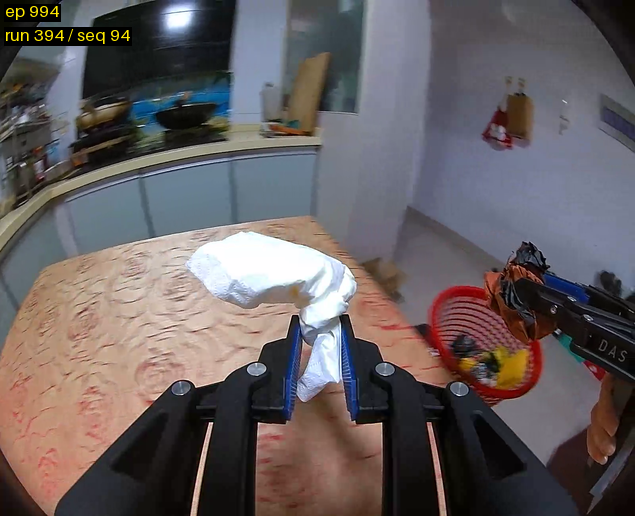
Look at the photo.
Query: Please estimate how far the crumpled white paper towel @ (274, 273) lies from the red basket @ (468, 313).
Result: Around 39.5 centimeters, point to point.
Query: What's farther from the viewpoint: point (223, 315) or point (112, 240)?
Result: Point (112, 240) lies farther out.
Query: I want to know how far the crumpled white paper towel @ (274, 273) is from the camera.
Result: Depth: 9.9 centimeters.
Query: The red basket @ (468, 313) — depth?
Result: 36.2 centimeters.
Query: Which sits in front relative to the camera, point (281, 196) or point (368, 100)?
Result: That would be point (368, 100).
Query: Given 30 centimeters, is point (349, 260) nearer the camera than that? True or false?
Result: False
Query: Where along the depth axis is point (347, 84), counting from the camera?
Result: Looks like 73.5 centimeters.
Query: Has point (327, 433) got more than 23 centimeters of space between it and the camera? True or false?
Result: False
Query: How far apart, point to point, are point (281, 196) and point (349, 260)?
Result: About 74.7 centimeters.
